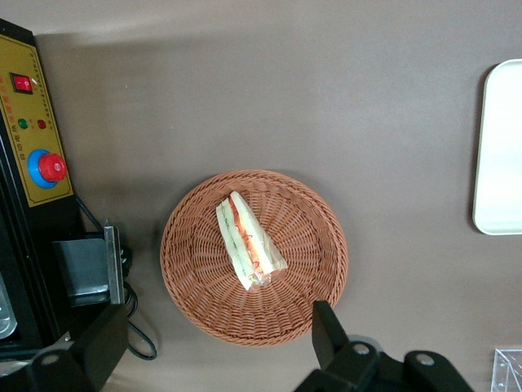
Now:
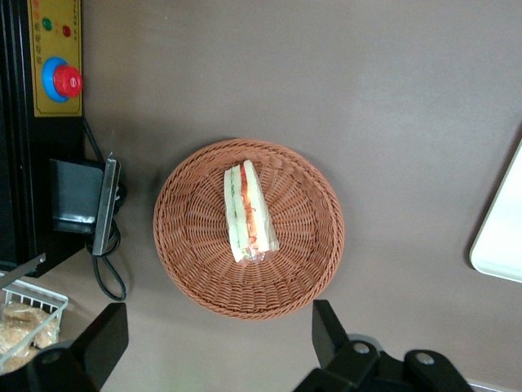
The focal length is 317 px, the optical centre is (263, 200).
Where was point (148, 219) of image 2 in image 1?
[158, 273]
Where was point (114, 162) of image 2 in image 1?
[111, 228]
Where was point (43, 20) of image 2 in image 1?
[18, 121]
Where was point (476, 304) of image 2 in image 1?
[498, 267]
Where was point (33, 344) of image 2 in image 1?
out of view
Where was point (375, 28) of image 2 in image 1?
[314, 39]
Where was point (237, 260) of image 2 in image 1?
[247, 288]
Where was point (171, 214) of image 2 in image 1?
[177, 261]
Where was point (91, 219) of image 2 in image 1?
[105, 287]
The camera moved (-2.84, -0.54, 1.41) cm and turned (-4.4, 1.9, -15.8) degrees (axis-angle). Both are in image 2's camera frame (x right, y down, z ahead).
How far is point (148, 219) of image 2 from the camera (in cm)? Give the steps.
In image 1: (158, 273)
Lens distortion: small
With the camera's turn undone = (158, 273) rotated by (4.4, -1.9, 15.8) degrees = (135, 216)
Disparity in x = 135 - 148 = -13 px
Pixels from centre = 135 - 263 = -128 px
Depth = (focal length * move right - pixels from centre * move ahead) / disparity = (317 * (-2.84) - (-128) * 1.41) / (-13) = (-900.28 - (-180.48)) / (-13) = -719.8 / (-13) = 55.4 cm
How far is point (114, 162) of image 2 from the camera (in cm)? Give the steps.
In image 1: (111, 228)
Lens distortion: small
With the camera's turn undone = (111, 228) rotated by (4.4, -1.9, 15.8) degrees = (99, 160)
Disparity in x = 99 - 114 = -15 px
Pixels from centre = 99 - 263 = -164 px
Depth = (focal length * move right - pixels from centre * move ahead) / disparity = (317 * (-2.84) - (-164) * 1.41) / (-15) = (-900.28 - (-231.24)) / (-15) = -669.04 / (-15) = 44.6 cm
